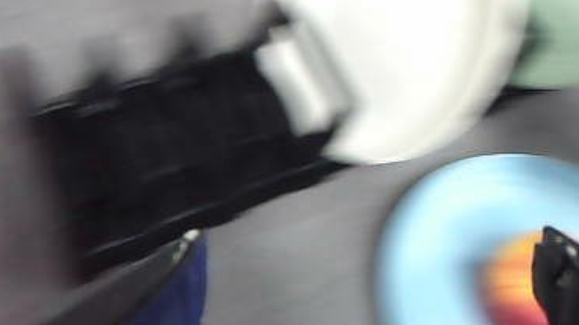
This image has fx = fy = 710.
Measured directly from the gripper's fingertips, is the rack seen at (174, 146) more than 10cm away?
Yes
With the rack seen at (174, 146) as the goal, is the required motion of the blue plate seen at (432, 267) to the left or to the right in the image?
Left
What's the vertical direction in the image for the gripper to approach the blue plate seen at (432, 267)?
Down
